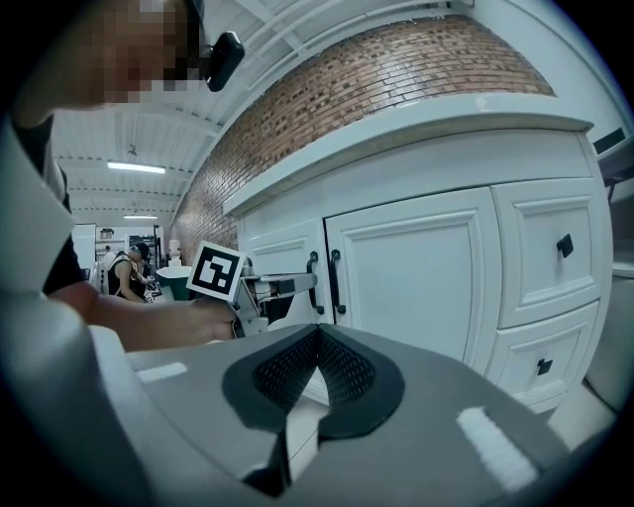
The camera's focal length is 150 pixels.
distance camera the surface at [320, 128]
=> 747 millimeters
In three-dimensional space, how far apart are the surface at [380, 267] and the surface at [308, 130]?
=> 999 millimeters
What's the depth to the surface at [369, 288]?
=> 228 millimeters
